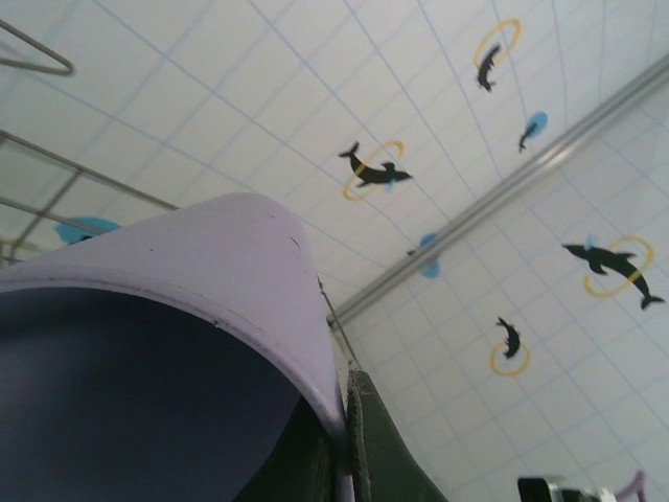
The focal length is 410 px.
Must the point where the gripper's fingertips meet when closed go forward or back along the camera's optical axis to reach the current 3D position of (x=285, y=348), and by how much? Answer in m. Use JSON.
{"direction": "back", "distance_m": 0.030}

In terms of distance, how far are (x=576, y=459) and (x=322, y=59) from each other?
0.793 m

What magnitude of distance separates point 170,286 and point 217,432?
8.4 cm

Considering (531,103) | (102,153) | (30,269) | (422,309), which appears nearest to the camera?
(30,269)

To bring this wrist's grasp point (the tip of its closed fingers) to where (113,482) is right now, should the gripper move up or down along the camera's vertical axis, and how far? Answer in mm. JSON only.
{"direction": "down", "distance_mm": 29}

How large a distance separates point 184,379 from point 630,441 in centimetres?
84.6

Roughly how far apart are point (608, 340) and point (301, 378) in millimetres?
867

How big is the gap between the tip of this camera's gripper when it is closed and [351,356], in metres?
0.942

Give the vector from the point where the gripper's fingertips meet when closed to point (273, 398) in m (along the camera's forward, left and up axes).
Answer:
(0.036, 0.021, -0.014)

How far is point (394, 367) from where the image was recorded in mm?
951

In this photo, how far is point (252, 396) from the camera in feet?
0.441

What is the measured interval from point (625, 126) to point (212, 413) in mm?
987

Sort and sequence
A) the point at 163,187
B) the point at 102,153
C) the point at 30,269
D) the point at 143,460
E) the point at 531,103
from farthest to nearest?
the point at 531,103 > the point at 163,187 > the point at 102,153 > the point at 143,460 > the point at 30,269

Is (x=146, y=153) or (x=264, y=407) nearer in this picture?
(x=264, y=407)

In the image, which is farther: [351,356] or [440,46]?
[351,356]

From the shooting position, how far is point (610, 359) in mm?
743

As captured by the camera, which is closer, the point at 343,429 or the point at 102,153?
the point at 343,429

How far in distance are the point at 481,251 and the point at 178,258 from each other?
2.994ft

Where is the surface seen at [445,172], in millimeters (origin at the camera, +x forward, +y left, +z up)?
(773, -213, 153)

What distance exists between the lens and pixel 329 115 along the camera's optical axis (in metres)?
0.546

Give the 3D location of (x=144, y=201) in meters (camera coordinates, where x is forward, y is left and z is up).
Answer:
(0.520, 0.240, 0.066)

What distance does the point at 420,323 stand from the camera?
37.18 inches

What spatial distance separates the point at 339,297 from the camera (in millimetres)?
988

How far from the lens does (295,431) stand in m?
0.067

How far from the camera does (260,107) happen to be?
0.489m

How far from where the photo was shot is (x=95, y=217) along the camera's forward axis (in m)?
0.505

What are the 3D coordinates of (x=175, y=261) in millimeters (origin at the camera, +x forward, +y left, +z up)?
(72, 28, -2)
